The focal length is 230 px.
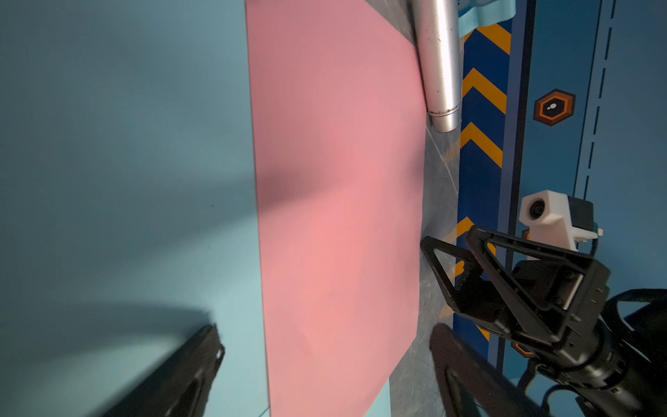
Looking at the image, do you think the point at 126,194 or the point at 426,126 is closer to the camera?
the point at 126,194

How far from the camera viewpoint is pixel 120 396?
0.253 feet

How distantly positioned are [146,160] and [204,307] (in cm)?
5.6

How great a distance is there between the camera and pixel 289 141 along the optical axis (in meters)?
0.120

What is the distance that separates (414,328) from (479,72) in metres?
0.399

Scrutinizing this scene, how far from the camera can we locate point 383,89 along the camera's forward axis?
18.2 cm

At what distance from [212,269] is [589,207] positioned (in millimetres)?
337

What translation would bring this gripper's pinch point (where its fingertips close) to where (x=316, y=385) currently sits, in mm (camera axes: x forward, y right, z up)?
(58, -6, -60)

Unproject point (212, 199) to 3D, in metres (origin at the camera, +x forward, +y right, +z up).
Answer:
(0.094, -0.046, 0.002)

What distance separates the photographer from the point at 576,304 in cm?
16.8

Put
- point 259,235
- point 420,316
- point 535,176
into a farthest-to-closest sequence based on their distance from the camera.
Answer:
point 535,176 > point 420,316 > point 259,235

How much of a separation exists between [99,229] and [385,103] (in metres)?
0.183

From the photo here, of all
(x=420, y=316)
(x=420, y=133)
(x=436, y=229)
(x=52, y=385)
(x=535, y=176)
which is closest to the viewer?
(x=52, y=385)

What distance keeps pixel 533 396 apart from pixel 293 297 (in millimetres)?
598

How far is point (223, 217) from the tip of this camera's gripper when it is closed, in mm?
63

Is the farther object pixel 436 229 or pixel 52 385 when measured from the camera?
pixel 436 229

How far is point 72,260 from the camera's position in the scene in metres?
0.066

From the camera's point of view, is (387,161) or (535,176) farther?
(535,176)

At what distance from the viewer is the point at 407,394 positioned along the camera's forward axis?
28.7cm

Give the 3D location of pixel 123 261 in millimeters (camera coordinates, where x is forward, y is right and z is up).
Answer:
(75, -65, -17)

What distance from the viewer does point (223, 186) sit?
0.097 metres

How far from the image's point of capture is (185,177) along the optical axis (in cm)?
8.6

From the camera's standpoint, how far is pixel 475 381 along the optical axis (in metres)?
0.073

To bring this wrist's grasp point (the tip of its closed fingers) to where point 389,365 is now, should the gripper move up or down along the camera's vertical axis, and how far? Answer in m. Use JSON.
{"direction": "down", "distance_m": 0.103}

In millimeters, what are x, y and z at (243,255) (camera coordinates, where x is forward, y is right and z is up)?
(106, -37, -22)

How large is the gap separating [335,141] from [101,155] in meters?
0.107

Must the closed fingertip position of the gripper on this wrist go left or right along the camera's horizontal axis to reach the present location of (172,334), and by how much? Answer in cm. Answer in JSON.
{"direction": "left", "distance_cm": 5.7}
